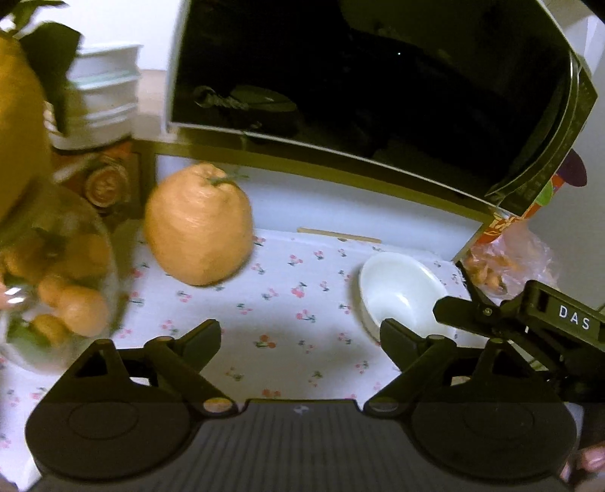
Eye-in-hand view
From the surface at x=417, y=319, how far is the surface at x=414, y=244? In cm, please. Answer in a sentence.
=> I'd say 14.5 cm.
From the surface at x=462, y=66, how far is the surface at x=480, y=203? In cm, please. Answer in a sentence.
=> I'd say 27.6 cm.
From the surface at x=317, y=133, how far is the surface at x=168, y=162? In cm, please. Answer in a sentence.
=> I'd say 15.2 cm.
ok so the surface at x=326, y=206 and the surface at x=168, y=162, which one is further away from the camera in this shot
Tell me briefly.
=> Probably the surface at x=326, y=206.
Estimate depth: the surface at x=480, y=203. In cm, please. Tell me briefly.
=> About 37.4 cm.
What's the distance to the surface at x=414, y=244 from the camera position? In cm, please. Answer in a sentence.
=> The surface at x=414, y=244 sits about 39.8 cm away.
